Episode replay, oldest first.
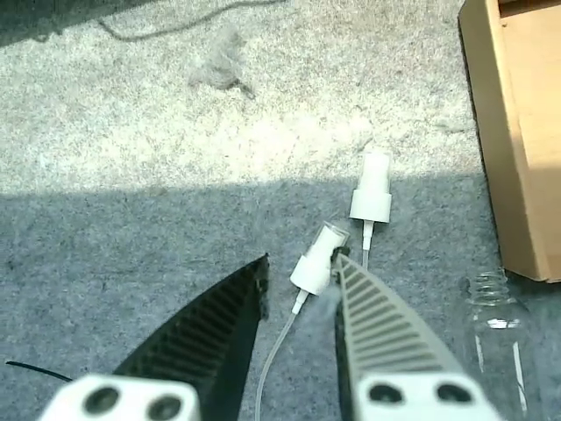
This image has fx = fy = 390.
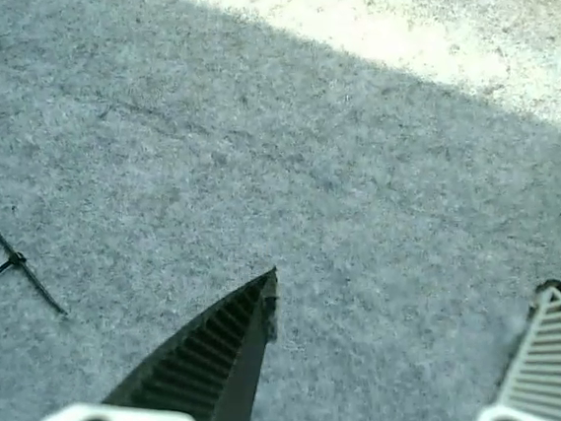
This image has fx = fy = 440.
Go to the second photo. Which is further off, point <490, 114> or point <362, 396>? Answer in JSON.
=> {"estimate": "point <490, 114>"}
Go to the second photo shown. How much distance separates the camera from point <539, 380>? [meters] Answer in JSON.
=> {"estimate_m": 0.084}
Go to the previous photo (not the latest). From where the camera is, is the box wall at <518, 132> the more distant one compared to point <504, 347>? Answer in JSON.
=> {"estimate": false}
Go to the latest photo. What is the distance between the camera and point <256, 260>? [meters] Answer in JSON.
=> {"estimate_m": 0.198}
